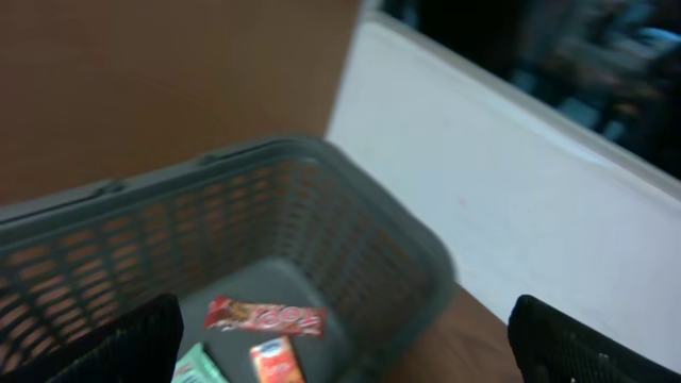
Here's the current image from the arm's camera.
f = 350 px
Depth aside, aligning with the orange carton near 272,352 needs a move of 10 centimeters left and 34 centimeters down.
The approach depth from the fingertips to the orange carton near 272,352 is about 26 centimeters.
